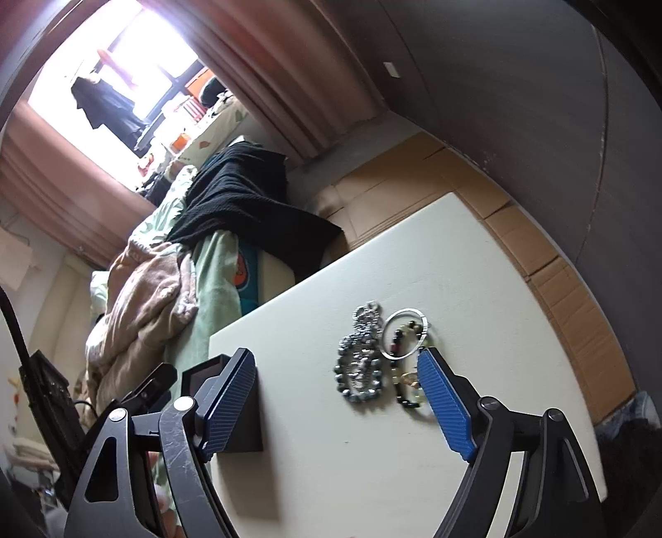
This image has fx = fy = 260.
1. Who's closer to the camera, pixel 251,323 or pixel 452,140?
pixel 251,323
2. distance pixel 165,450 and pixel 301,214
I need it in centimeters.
87.5 cm
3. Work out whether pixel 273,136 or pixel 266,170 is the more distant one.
pixel 273,136
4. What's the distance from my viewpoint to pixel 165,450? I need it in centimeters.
5.1 cm
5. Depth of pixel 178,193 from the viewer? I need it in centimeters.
101.3 cm
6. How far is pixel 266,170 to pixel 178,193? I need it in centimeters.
45.8 cm
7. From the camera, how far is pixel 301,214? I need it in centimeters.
87.1 cm
